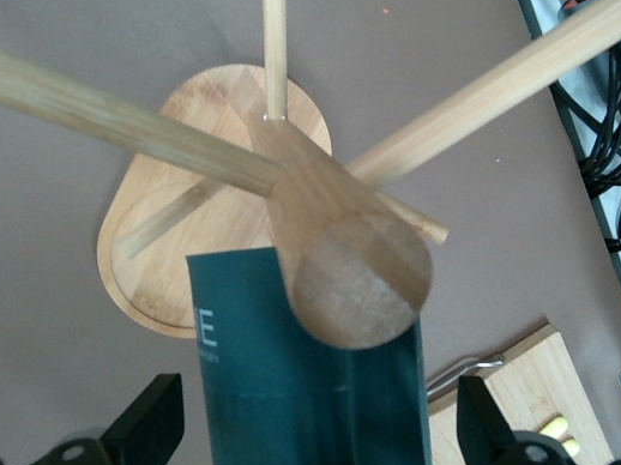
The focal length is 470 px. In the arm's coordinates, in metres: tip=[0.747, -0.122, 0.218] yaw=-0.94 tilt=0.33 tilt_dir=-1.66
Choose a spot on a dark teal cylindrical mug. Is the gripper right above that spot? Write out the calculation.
Dark teal cylindrical mug: at (319, 426)
Going straight down, the gripper lands at: (267, 230)
Gap right in the image ≈ -0.007 m (measured in the arm's xy plane; from this camera angle, the point appears right of the landing spot)
Gap up in the image ≈ 0.028 m (measured in the arm's xy plane; from this camera angle, the point appears below the landing spot)
Image right, in the arm's axes = (cos(yaw), sin(yaw)) = (cos(-0.94), sin(-0.94)) = (0.590, -0.808)
Image up, in the arm's axes = (-sin(yaw), cos(yaw)) = (0.808, 0.590)
Move = gap right * image right + gap up * image up = -0.007 * (0.590, -0.808) + 0.028 * (0.808, 0.590) = (0.018, 0.022) m
Goal = tip + move = (0.747, -0.122) + (0.018, 0.022) = (0.765, -0.100) m
Length of the move = sqrt(0.018^2 + 0.022^2) = 0.028 m
Lined up (within 0.02 m)? 0.028 >= 0.02, so no
